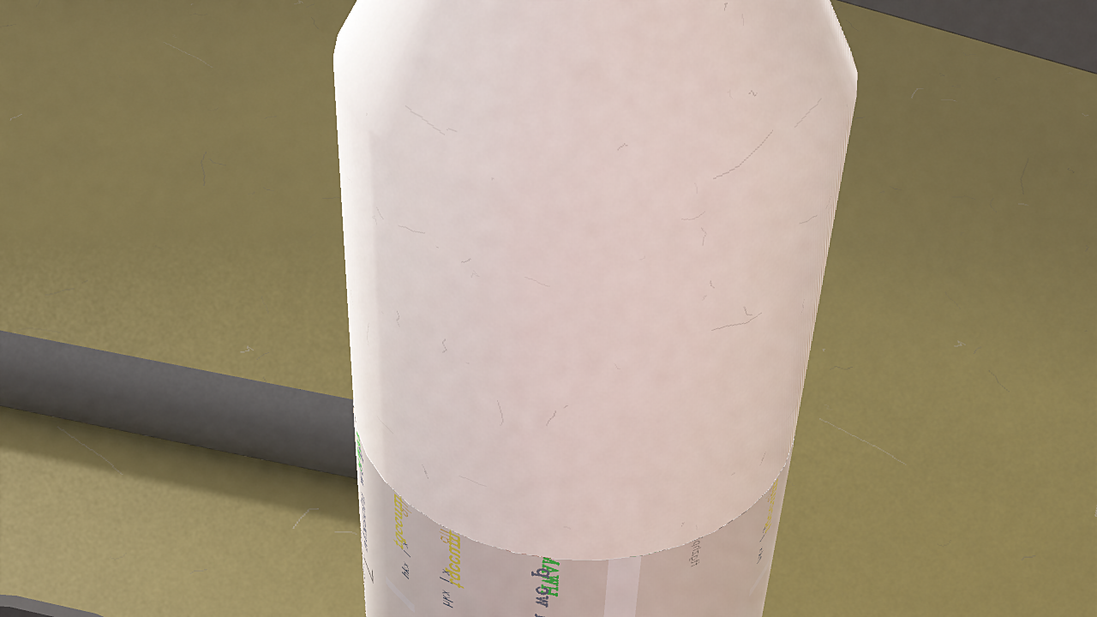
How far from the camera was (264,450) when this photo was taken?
504 mm

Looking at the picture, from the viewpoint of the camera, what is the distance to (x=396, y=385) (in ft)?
0.898

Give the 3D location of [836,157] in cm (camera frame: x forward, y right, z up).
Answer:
(25.4, 4.7, 2.4)

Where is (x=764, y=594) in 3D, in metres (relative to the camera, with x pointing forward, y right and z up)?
(0.329, 0.045, -0.060)

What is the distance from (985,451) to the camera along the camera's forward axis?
533mm

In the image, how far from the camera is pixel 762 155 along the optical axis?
0.237 m

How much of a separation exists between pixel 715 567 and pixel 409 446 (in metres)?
0.063

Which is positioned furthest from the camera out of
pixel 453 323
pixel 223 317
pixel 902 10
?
pixel 223 317

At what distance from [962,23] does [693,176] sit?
0.291 m

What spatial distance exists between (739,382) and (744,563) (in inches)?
2.10

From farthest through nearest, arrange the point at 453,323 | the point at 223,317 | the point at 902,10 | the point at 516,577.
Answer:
the point at 223,317
the point at 902,10
the point at 516,577
the point at 453,323

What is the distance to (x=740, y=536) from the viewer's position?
0.294 metres

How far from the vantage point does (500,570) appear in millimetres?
285

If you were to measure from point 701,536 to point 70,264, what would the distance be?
379 millimetres

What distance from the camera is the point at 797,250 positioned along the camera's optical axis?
0.839 ft

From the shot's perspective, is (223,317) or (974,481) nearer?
(974,481)

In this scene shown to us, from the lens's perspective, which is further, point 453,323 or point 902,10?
point 902,10

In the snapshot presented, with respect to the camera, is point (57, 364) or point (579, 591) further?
point (57, 364)

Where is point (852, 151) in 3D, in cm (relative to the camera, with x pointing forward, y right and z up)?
(67.6, 13.1, 6.8)

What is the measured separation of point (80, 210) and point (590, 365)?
0.421m

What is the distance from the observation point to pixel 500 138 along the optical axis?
0.761 ft

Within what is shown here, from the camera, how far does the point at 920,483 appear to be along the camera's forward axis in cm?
52.0

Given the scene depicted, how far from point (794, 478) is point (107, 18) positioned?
414 mm
